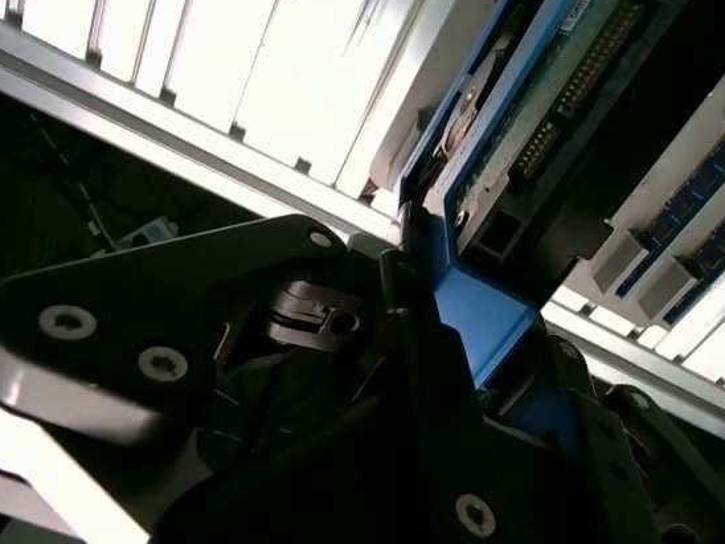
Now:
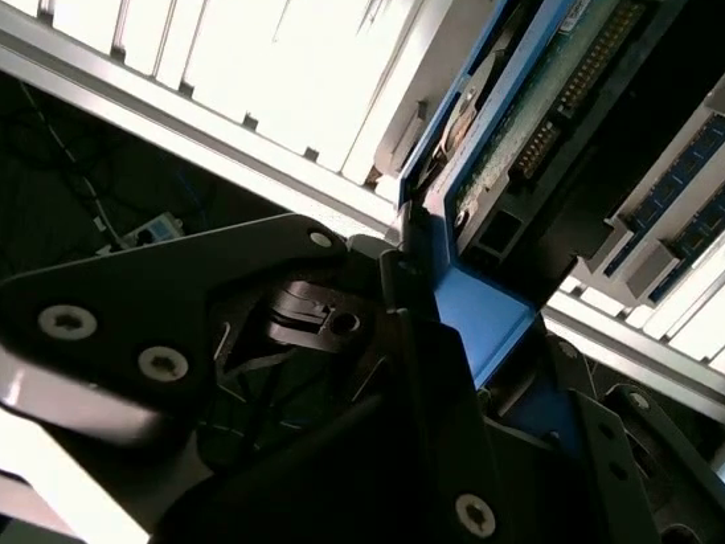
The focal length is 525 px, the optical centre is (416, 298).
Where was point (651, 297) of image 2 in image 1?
[666, 318]
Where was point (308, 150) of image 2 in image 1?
[300, 161]
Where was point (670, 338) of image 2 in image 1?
[683, 358]
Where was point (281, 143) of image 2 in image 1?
[270, 155]
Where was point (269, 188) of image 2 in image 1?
[259, 202]
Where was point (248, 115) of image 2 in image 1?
[234, 124]
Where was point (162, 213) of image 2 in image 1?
[157, 217]
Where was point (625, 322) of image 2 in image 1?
[636, 342]
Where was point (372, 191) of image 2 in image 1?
[368, 205]
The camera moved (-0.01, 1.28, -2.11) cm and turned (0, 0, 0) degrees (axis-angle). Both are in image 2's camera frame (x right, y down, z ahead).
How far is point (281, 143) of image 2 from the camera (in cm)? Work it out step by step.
Match in image 1: (270, 155)
Lens distortion: small
Without the rotation = (270, 155) rotated by (0, 0, 0) degrees = (270, 155)
Shift in y = 155 - 143 = 12 px
Pixels from centre = 155 - 298 = -143 px
Depth = (focal length · move down - pixels from centre · move ahead) / shift = (525 · 1.28 - (-143) · (-2.11)) / 12 = (672 - 301.73) / 12 = 370.27 / 12 = 30.9 cm
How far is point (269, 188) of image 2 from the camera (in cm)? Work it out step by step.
Match in image 1: (259, 202)
Lens distortion: small
Without the rotation = (259, 202) rotated by (0, 0, 0) degrees = (259, 202)
Shift in y = 202 - 188 = 14 px
Pixels from centre = 202 - 298 = -96 px
Depth = (focal length · move down - pixels from centre · move ahead) / shift = (525 · 1.28 - (-96) · (-2.11)) / 14 = (672 - 202.56) / 14 = 469.44 / 14 = 33.5 cm
